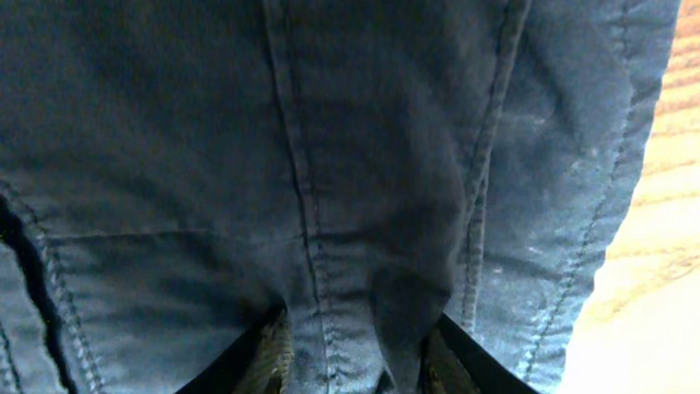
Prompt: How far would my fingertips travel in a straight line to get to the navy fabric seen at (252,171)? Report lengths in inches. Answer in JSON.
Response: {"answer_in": 1.9}

